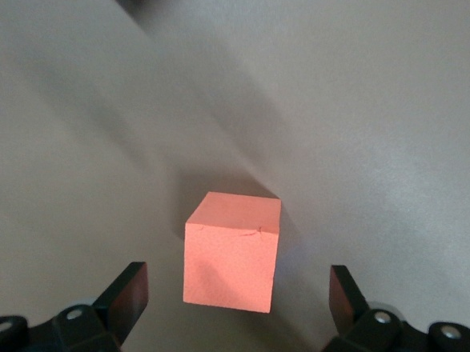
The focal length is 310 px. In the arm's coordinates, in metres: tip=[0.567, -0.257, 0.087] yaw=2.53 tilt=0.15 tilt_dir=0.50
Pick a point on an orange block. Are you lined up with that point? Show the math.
Orange block: at (232, 231)
Spot straight below the gripper: (245, 250)
Gap right in the image ~ -0.008 m
Gap up in the image ~ 0.013 m
Image right, in the arm's axes = (cos(yaw), sin(yaw)) = (cos(2.53), sin(2.53)) = (-0.819, 0.574)
Image up, in the arm's axes = (-sin(yaw), cos(yaw)) = (-0.574, -0.819)
Move = gap right * image right + gap up * image up = -0.008 * (-0.819, 0.574) + 0.013 * (-0.574, -0.819) = (-0.001, -0.015) m
New position = tip + move = (0.567, -0.257) + (-0.001, -0.015) = (0.566, -0.272) m
Length of the move = sqrt((-0.001)**2 + (-0.015)**2) = 0.015 m
Lined up (within 0.02 m)? 0.015 < 0.02, so yes
